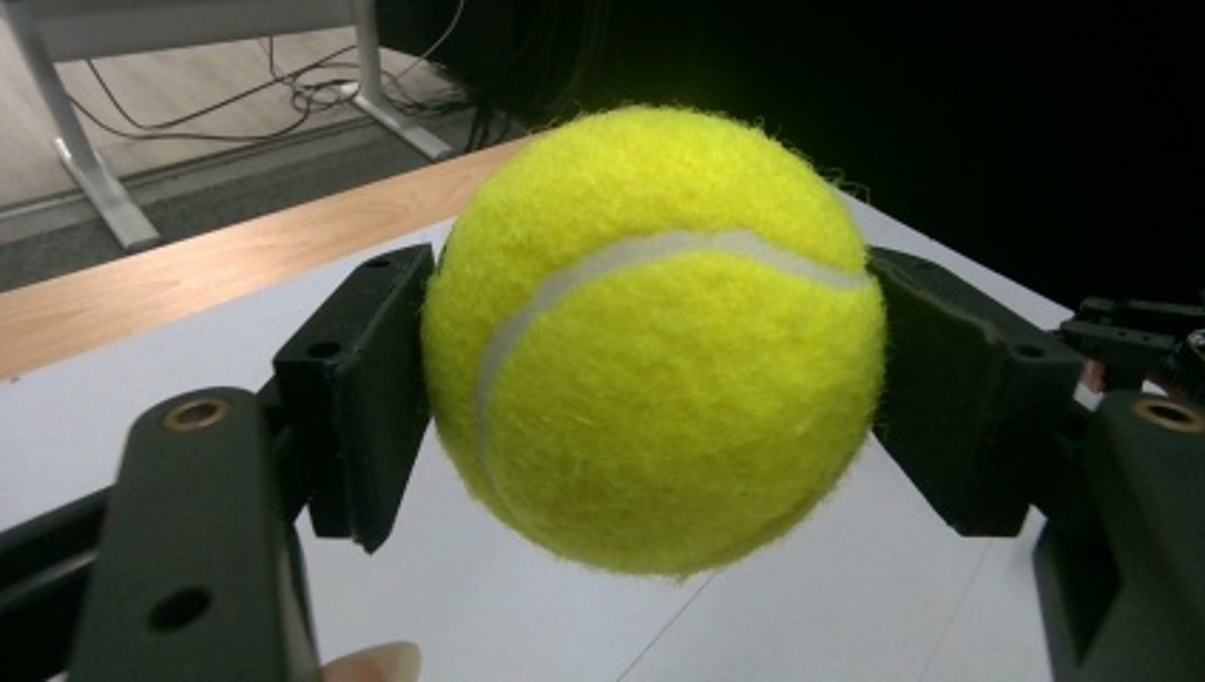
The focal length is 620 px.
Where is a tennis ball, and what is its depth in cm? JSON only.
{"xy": [655, 333], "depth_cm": 7.5}
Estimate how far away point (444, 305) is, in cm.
9.0
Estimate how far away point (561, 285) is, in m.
0.08
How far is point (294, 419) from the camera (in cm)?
7.6
